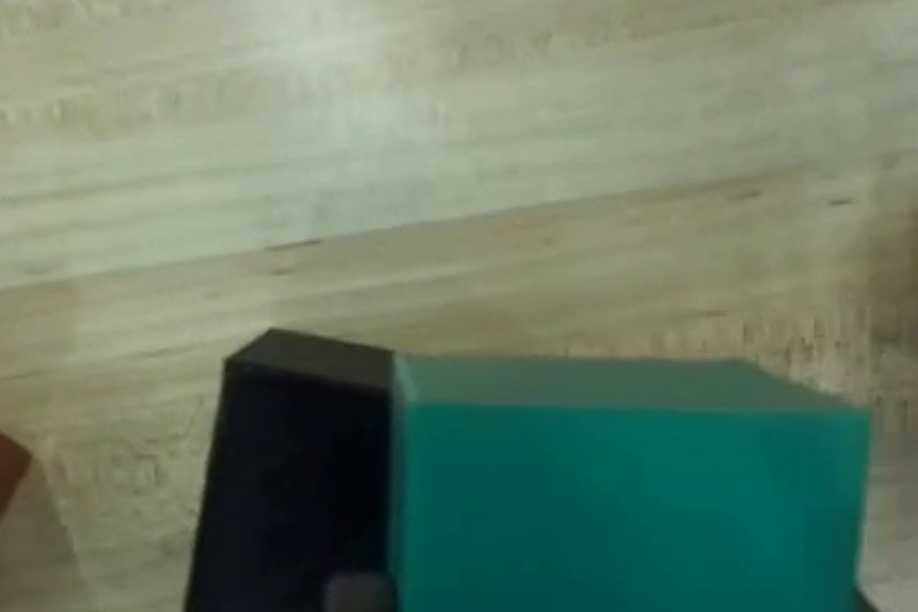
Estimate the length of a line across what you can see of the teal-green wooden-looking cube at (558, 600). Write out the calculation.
Physical span ≈ 4.5 cm
Edges: (400, 597), (851, 607)
Span in pixels = √((851 - 400)² + (607 - 597)²) = 451 px
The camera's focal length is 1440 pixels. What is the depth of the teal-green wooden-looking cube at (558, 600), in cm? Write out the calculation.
Distance = focal length × physical span / span in pixels = 1440 × 4.5 / 451 = 14.4 cm
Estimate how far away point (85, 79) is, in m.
0.268
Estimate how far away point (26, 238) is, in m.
0.275
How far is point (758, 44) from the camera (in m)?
0.257
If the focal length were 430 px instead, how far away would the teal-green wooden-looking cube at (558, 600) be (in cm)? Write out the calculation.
Distance = focal length × physical span / span in pixels = 430 × 4.5 / 451 = 4.3 cm
